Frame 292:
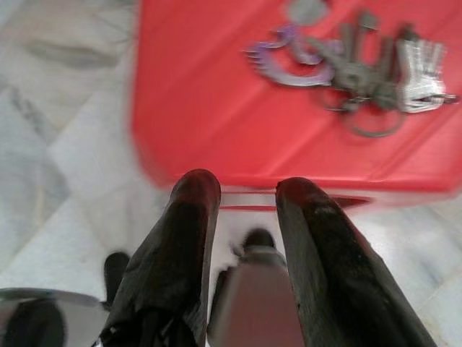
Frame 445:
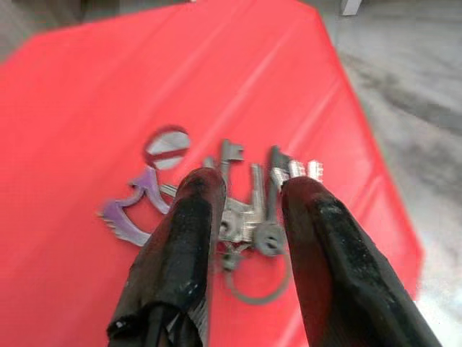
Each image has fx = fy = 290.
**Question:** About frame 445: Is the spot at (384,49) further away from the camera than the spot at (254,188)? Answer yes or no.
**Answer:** yes

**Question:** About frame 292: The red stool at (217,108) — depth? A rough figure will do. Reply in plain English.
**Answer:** In camera coordinates, the red stool at (217,108) has a depth of 214 millimeters.

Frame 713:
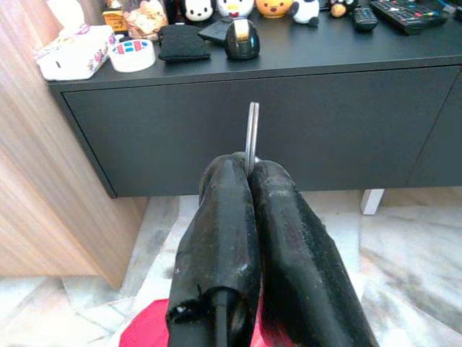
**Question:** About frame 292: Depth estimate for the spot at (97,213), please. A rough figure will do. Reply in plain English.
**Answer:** Relative to the camera, the spot at (97,213) sits at a depth of 677 millimeters.

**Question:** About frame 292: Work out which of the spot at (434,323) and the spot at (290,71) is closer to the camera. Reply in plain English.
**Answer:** From the camera's viewpoint, the closer of the spot at (434,323) and the spot at (290,71) is the spot at (290,71).

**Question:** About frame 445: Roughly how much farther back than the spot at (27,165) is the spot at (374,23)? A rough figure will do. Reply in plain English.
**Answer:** The extra depth of the spot at (374,23) over the spot at (27,165) is 634 millimeters.

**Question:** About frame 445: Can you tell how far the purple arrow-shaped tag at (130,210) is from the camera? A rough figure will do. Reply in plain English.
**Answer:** The distance between the lens and the purple arrow-shaped tag at (130,210) is 169 millimeters.

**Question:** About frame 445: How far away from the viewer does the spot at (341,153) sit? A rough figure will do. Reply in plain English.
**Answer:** The z-distance from the camera to the spot at (341,153) is 167 millimeters.

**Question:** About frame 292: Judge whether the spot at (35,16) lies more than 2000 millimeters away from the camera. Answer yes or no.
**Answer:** no

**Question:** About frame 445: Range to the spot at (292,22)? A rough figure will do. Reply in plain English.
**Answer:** From the lens, the spot at (292,22) is about 218 millimeters away.

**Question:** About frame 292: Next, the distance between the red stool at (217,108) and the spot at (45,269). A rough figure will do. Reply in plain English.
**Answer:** As the crow flies, the red stool at (217,108) to the spot at (45,269) is 684 millimeters.

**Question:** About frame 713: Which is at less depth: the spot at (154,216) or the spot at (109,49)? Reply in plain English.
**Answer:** Of the spot at (154,216) and the spot at (109,49), the lower depth value goes to the spot at (109,49).

